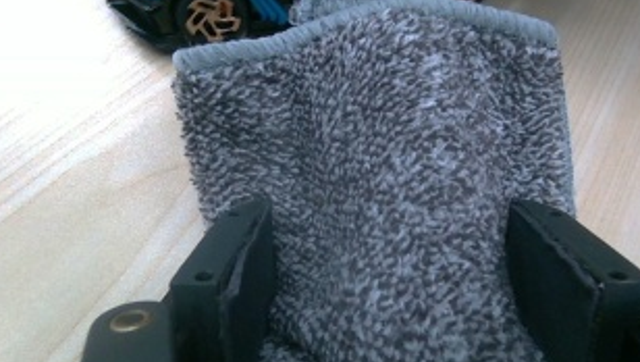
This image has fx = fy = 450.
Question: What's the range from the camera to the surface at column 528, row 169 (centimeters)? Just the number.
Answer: 9.6

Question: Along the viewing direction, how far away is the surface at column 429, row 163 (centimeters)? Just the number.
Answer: 8.4

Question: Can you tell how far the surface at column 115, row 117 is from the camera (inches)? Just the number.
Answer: 5.6

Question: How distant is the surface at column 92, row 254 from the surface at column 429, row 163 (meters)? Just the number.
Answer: 0.087

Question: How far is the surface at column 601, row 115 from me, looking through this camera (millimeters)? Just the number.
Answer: 145

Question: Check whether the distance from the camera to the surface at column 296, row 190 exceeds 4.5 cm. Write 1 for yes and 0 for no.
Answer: 1

